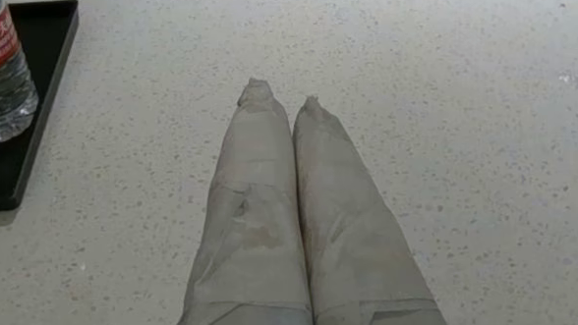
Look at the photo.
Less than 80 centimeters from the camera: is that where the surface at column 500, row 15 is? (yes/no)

Yes.

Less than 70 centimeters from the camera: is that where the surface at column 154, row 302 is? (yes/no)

Yes.

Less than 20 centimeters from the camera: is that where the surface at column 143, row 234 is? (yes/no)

No.

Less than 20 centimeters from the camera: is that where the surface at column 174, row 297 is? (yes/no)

No.

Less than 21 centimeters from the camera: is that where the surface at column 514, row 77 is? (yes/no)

No.

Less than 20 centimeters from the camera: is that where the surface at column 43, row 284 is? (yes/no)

No.

